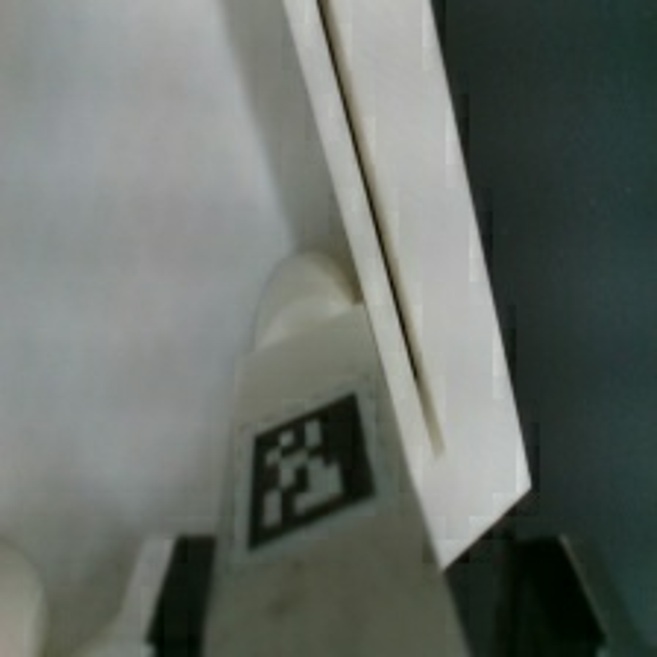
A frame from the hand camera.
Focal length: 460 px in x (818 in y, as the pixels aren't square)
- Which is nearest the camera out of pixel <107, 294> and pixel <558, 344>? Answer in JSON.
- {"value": "pixel <107, 294>"}
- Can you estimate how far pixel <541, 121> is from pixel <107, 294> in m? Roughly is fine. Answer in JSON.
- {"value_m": 0.13}
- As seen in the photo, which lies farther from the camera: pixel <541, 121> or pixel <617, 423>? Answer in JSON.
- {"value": "pixel <617, 423>"}
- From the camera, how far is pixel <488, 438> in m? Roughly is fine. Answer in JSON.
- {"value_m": 0.13}
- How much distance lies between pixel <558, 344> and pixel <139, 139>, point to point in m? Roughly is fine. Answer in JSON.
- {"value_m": 0.14}
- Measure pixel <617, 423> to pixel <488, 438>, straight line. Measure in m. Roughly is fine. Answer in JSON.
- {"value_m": 0.07}
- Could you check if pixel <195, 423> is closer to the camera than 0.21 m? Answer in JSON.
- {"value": true}
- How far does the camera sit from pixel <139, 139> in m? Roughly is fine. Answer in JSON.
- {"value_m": 0.13}
